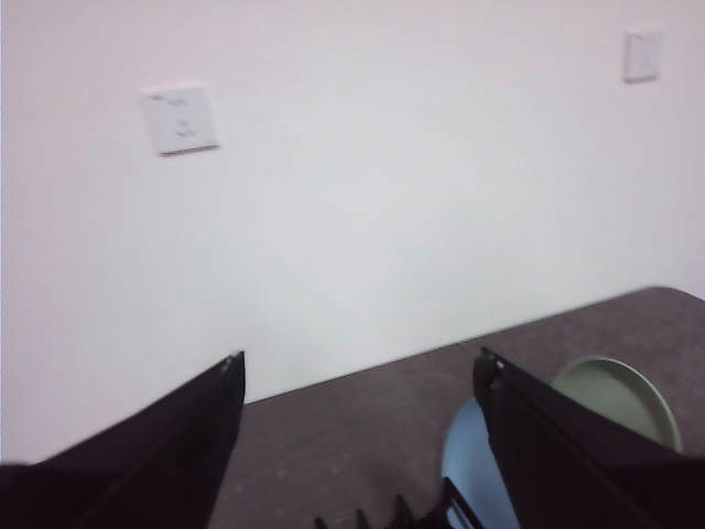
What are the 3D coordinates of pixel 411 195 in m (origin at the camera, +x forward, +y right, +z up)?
(0.917, 0.093, 0.128)

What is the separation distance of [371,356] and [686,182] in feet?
2.605

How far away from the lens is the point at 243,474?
77.1 cm

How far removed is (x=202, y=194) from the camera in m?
0.803

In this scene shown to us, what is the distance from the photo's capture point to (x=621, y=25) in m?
0.938

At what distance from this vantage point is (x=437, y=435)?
80.5cm

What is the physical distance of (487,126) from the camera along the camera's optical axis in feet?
3.020

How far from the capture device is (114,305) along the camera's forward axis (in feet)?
2.660

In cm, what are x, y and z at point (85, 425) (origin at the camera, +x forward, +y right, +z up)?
(85.2, -46.7, -27.2)

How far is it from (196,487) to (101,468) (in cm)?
2.9

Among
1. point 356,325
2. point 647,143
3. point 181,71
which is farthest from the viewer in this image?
point 647,143

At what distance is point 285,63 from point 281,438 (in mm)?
606

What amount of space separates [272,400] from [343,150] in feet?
1.558

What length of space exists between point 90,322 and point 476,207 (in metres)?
0.705

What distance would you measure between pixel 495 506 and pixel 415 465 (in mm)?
167

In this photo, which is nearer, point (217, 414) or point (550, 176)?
point (217, 414)

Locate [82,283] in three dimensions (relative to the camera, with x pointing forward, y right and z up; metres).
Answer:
(0.786, -0.436, -0.029)

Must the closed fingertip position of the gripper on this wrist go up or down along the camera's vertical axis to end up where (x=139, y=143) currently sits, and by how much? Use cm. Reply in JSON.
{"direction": "up", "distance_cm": 20.9}

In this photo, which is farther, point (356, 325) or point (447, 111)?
point (356, 325)

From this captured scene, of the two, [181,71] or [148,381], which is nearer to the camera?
[181,71]

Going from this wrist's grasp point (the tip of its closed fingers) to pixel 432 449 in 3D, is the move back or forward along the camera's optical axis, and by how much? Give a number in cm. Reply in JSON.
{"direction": "forward", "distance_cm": 64.5}

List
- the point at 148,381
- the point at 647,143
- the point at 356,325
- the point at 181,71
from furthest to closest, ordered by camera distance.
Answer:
the point at 647,143 > the point at 356,325 > the point at 148,381 > the point at 181,71

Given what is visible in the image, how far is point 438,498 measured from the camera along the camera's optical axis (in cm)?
69.4

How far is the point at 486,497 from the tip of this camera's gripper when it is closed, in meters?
0.575

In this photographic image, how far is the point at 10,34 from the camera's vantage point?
664mm

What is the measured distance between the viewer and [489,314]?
3.465 ft

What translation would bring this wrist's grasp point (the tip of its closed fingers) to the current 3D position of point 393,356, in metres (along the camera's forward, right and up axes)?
(0.880, 0.067, -0.158)
